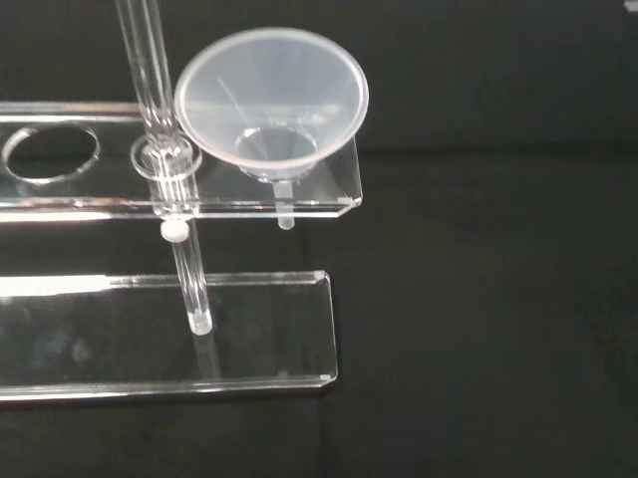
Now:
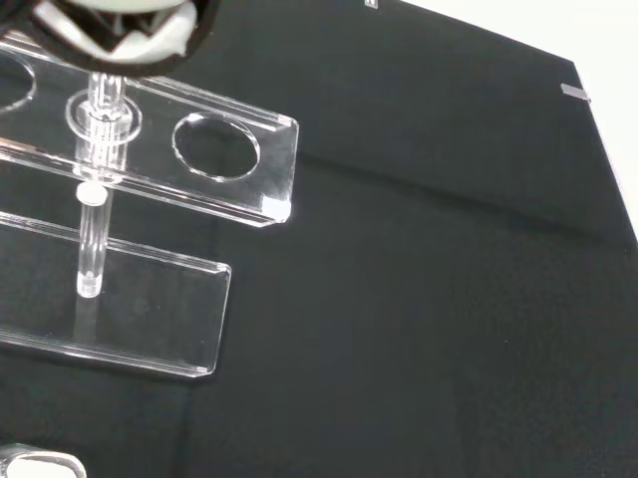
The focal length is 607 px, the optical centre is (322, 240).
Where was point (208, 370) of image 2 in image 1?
[332, 377]
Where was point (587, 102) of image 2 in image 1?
out of view
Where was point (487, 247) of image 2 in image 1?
[588, 185]
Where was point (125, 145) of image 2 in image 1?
[192, 176]
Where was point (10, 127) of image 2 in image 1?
[85, 187]
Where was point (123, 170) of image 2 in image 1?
[196, 198]
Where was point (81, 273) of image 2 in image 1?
[190, 313]
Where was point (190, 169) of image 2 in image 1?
[257, 180]
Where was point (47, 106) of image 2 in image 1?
[113, 159]
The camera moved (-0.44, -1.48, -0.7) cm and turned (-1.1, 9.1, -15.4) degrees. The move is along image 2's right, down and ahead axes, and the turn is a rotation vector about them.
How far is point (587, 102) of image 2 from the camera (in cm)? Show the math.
Same point in image 1: out of view, so can't triangulate
Estimated depth ≈ 87.4 cm
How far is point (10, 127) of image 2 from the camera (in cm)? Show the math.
Same point in image 1: (85, 187)
Lens distortion: small
Without the rotation = (85, 187) rotated by (1.1, -9.1, 15.4) degrees = (-7, 91)
Shift in y = 91 - 127 = -36 px
Pixels from centre = 91 - 240 = -149 px
Depth = (focal length × move down - pixels from centre × move ahead) / shift = (607 × (-1.48) - (-149) × (-0.7)) / (-36) = (-898.36 - 104.3) / (-36) = -1002.66 / (-36) = 27.9 cm
